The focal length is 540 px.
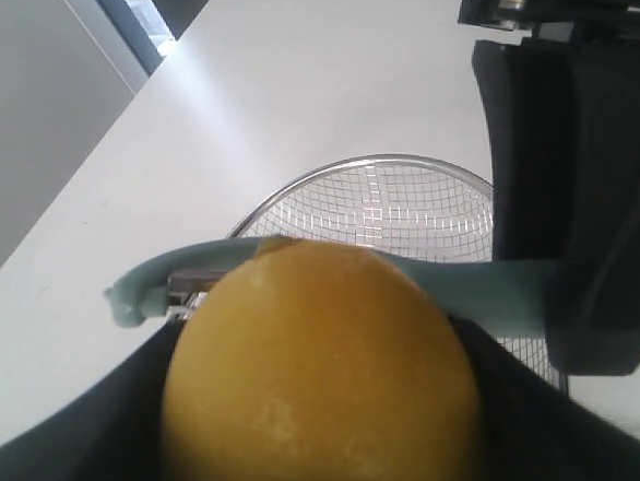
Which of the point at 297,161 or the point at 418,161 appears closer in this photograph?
the point at 418,161

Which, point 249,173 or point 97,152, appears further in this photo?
point 97,152

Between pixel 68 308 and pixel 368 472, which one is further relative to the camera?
pixel 68 308

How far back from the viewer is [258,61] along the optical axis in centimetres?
58.0

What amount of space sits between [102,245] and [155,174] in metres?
0.09

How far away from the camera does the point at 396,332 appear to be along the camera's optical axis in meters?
0.08

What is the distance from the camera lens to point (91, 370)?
389 mm

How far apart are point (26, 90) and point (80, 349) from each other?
0.71m

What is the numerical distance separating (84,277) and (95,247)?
0.107ft

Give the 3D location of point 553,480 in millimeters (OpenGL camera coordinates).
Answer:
(29, -30, -70)

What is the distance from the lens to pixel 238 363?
0.254 ft

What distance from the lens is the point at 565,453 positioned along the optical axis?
0.232 feet

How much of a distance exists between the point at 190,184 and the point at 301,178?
176 millimetres

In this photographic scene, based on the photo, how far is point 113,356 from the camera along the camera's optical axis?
389 mm

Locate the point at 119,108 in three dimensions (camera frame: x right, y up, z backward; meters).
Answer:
(-0.426, 0.280, -1.129)

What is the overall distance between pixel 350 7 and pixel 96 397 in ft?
1.89

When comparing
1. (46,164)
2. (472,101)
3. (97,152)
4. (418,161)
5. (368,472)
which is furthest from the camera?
(46,164)

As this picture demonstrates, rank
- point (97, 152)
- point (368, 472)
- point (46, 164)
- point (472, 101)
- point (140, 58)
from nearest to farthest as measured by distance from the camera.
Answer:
point (368, 472)
point (472, 101)
point (97, 152)
point (46, 164)
point (140, 58)

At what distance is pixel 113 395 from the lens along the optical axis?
85 millimetres

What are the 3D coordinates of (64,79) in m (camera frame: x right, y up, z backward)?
(-0.478, 0.302, -0.996)

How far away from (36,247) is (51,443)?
1.631 feet

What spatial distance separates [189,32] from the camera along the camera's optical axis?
0.69 meters

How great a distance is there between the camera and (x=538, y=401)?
3.32 inches
